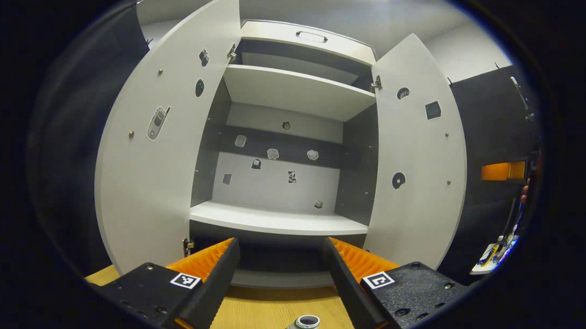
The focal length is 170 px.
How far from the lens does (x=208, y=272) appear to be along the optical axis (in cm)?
8.1

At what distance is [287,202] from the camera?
2.192 ft

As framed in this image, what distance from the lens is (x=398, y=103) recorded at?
0.366m

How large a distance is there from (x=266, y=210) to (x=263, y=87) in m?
0.492

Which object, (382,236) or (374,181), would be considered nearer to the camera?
(382,236)

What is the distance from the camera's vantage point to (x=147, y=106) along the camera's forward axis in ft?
0.459

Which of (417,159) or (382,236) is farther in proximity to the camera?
(382,236)

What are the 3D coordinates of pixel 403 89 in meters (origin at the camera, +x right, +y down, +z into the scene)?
(0.297, -0.219, 0.341)

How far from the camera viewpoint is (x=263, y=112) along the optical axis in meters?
0.663

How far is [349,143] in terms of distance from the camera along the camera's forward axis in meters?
0.661

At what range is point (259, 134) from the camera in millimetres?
658

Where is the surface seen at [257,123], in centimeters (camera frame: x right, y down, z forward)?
(-14.3, -18.7, 65.8)

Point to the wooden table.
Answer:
(257, 316)

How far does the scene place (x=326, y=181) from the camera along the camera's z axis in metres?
0.703

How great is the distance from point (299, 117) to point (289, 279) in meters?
0.683

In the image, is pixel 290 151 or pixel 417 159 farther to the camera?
pixel 290 151

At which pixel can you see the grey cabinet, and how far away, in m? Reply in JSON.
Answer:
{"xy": [284, 220], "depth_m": 0.468}

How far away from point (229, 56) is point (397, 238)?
698 mm

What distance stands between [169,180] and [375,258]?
302 mm

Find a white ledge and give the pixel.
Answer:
(485, 267)
